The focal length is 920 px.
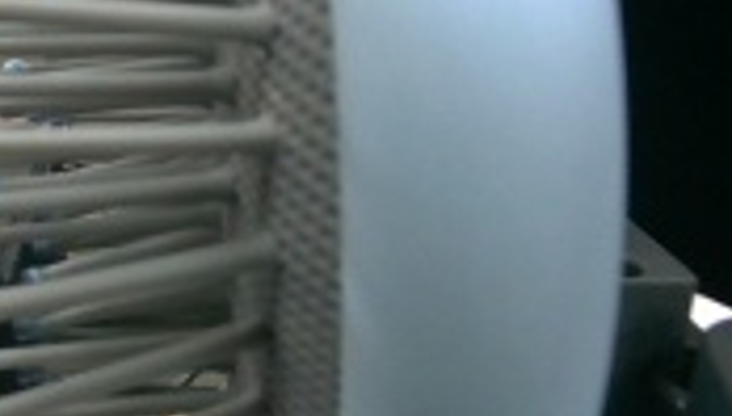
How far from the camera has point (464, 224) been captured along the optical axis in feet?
0.181

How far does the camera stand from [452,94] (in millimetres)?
54

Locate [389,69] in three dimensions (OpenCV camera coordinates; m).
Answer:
(0.001, -0.008, 0.054)

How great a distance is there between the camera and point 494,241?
5.5cm

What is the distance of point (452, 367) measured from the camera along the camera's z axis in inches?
2.25

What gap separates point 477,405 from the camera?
58 mm

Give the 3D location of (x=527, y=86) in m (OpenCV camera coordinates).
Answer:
(0.009, -0.007, 0.055)

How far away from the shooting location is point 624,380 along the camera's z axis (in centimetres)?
8.8

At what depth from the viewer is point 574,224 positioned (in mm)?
56

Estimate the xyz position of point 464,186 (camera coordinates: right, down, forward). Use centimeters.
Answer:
(0.5, -0.1, 5.5)

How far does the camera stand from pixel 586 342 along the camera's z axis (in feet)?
0.191

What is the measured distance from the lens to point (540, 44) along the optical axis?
0.055 m
